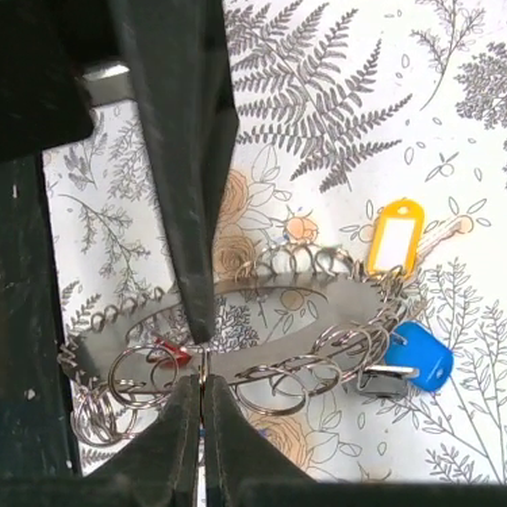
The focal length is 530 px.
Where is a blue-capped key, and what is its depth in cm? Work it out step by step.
Position in the image: (414, 348)
Edge pixels: (392, 337), (448, 378)
Apparent size = sqrt((448 - 392)^2 + (378 - 337)^2) = 69 px
Physical size ≈ 2.9 cm
Distance = focal length * physical size / apparent size = 530 * 2.9 / 69 = 22.3 cm
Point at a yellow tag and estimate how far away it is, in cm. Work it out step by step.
Position in the image: (392, 248)
Edge pixels: (389, 270), (405, 199)
Apparent size = sqrt((405 - 389)^2 + (270 - 199)^2) = 73 px
Physical size ≈ 3.8 cm
Distance = focal length * physical size / apparent size = 530 * 3.8 / 73 = 27.6 cm
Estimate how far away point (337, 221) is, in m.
0.283
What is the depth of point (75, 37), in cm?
14.4
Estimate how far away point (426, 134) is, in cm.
27.8
